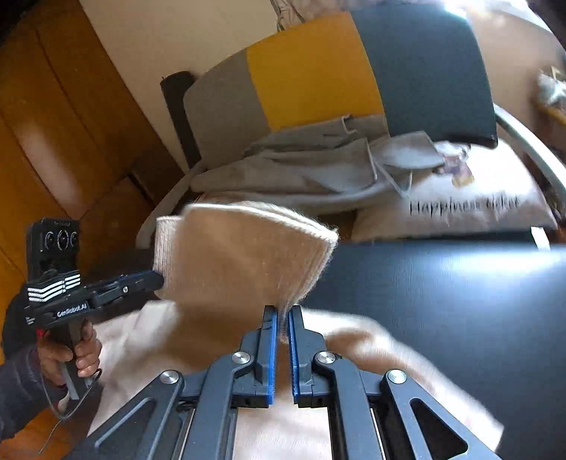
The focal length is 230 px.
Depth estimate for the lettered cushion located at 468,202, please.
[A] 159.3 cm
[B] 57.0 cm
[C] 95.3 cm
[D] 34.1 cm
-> [D]
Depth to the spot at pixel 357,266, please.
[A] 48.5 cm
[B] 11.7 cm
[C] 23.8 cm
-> [C]
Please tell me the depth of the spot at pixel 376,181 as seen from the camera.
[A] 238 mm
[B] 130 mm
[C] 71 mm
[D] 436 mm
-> [D]
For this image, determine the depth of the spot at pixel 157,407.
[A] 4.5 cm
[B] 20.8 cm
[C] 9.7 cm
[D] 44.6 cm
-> [A]
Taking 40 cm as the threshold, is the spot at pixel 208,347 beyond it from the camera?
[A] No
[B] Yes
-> [A]
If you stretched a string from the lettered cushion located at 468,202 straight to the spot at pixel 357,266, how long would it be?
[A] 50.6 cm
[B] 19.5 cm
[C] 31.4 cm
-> [C]
